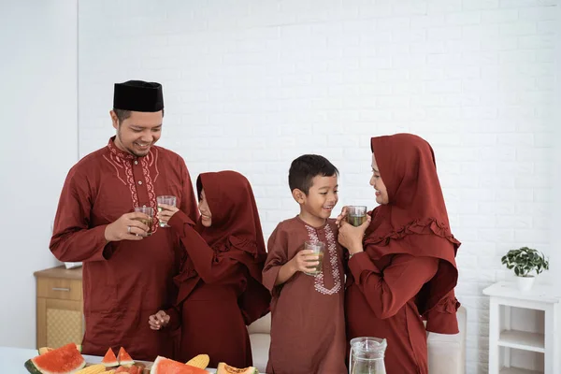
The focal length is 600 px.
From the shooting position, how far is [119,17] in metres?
5.39

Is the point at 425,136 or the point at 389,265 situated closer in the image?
the point at 389,265

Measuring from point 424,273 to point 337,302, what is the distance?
1.32 ft

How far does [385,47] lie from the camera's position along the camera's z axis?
4.54 m

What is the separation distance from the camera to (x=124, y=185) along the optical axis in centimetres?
275

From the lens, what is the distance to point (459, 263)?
4418 millimetres

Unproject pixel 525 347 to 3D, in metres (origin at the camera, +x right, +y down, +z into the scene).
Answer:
(1.61, 1.06, 3.97)

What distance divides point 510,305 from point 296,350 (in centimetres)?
210

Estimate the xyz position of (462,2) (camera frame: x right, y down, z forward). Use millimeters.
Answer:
(1304, -1324, 4324)

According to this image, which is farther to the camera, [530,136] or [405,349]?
[530,136]

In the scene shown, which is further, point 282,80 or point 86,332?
point 282,80

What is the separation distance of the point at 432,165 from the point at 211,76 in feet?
9.95

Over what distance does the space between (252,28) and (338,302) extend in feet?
9.95

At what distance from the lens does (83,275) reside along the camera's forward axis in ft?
9.21

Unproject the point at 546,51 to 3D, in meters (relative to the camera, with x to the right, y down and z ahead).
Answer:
(1.83, -0.93, 4.15)

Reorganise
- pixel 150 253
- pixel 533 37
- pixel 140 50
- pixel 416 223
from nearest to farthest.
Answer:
1. pixel 416 223
2. pixel 150 253
3. pixel 533 37
4. pixel 140 50

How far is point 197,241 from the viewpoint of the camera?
261 cm

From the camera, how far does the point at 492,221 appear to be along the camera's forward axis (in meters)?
4.33

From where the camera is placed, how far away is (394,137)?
8.04 feet

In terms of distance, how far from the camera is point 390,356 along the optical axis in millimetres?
2396

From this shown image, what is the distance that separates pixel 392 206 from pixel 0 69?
344 cm

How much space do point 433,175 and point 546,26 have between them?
2.38m

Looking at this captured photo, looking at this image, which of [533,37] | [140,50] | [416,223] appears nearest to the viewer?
[416,223]
